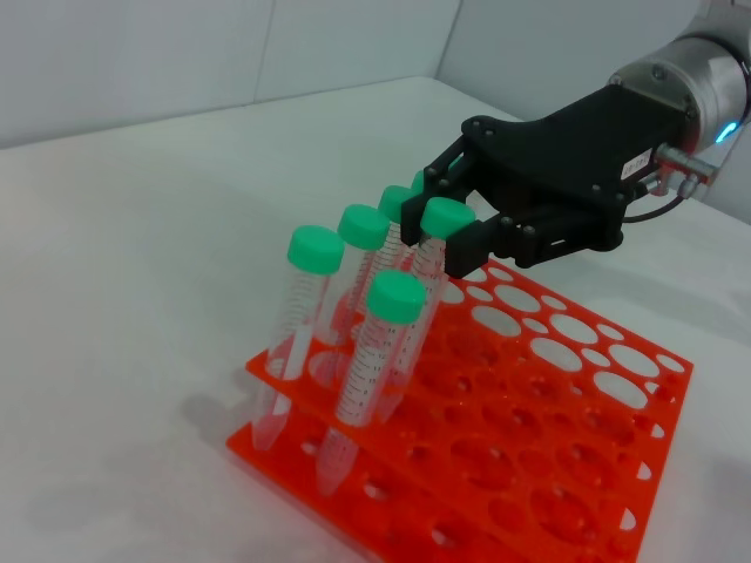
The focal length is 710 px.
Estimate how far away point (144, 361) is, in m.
0.363
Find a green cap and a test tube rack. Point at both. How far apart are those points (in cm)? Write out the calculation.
Green cap: at (397, 296), depth ≈ 25.6 cm
Test tube rack: at (460, 489), depth ≈ 27.7 cm
Difference across the image ≈ 7.9 cm
Depth difference = 27.7 − 25.6 = 2.1 cm
Distance = √(difference across the image² + depth difference²) = √(7.9² + 2.1²) = 8.2 cm
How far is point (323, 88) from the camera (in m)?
0.805
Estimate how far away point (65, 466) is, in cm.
29.8
